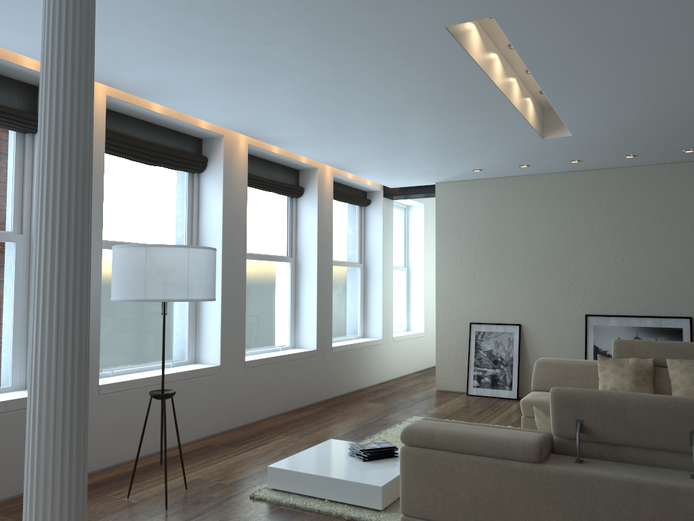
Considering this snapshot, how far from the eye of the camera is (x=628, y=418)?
2.92m

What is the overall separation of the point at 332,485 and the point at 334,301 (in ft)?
15.7

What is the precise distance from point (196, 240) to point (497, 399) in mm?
4420

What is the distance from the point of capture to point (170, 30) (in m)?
3.62

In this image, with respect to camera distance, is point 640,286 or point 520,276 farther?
point 520,276

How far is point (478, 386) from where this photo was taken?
815 centimetres

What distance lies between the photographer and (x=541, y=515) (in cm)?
292

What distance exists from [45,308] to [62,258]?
0.52ft

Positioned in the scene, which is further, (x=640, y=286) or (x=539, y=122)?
(x=640, y=286)

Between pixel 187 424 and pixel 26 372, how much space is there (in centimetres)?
156

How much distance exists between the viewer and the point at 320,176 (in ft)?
25.6

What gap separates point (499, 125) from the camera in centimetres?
567

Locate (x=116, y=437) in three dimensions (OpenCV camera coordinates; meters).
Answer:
(-1.87, 1.44, 4.90)

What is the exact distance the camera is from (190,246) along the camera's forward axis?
155 inches

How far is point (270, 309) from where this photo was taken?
24.1ft

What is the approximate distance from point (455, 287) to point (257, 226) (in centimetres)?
303

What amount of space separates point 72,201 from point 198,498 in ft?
9.63

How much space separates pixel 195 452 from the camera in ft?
17.3

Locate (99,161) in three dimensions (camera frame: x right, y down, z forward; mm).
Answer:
(-1975, -791, 4791)

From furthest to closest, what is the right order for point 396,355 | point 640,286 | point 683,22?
point 396,355
point 640,286
point 683,22

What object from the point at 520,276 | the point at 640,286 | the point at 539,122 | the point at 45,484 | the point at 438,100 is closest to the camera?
the point at 45,484

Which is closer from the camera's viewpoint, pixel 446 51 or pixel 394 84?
pixel 446 51

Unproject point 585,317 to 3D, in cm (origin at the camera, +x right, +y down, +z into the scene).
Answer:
(305, 73, 769)
